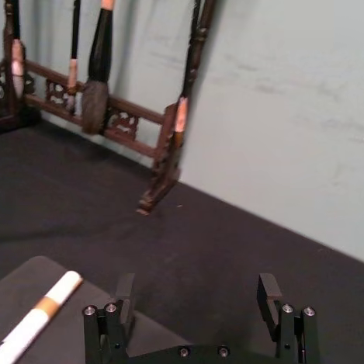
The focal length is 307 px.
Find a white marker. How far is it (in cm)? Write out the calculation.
Position in the image: (33, 327)
Opposite edges: (22, 319), (39, 333)
Size in the image = sqrt((39 - 22)^2 + (333 - 319)^2) = 22 px
Actual size ≈ 1.6 cm
Distance from the camera = focal length * actual size / size in the image = 307 * 1.6 / 22 = 22.3 cm
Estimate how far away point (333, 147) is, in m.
0.340
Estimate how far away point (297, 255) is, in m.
0.364
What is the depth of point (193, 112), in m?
0.392
